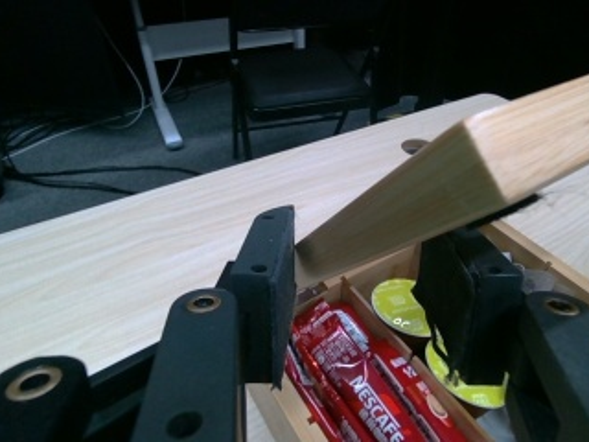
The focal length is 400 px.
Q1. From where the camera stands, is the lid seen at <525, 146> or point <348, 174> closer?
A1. The lid seen at <525, 146>.

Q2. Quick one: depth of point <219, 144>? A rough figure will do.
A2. 6 feet.

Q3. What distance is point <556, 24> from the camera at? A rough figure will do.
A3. 4 feet.

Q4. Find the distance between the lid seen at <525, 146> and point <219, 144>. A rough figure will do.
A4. 6 feet.

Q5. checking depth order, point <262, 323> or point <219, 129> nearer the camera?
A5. Point <262, 323>.

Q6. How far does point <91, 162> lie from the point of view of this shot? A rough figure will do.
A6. 6 feet.

